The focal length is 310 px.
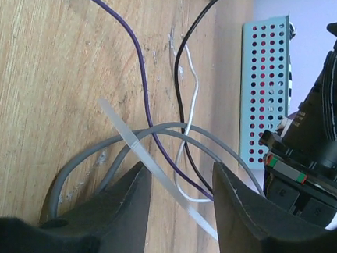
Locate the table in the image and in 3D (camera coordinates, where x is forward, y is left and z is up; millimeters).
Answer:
(161, 216), at (205, 4, -60)

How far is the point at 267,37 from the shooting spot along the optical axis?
540 mm

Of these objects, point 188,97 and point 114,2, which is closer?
point 114,2

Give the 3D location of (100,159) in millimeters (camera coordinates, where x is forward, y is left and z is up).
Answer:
(135, 29, -14)

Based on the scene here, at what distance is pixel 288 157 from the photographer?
0.749 ft

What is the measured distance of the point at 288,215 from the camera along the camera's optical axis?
3.26 inches

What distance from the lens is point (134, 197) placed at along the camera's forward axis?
0.326 feet

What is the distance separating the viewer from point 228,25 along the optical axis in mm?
438

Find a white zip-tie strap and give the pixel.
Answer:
(143, 159)

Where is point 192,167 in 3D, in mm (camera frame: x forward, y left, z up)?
(269, -21, -36)

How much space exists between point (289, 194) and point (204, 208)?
4.03 inches

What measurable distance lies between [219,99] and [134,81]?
228mm

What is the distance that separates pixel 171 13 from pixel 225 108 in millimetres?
223

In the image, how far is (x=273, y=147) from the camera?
0.237 m

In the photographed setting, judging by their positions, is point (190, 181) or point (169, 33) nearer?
point (169, 33)

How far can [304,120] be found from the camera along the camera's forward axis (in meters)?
0.247

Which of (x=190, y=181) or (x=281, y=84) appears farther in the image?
(x=281, y=84)

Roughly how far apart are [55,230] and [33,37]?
6.2cm

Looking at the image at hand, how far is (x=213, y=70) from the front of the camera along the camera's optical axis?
34.2 centimetres
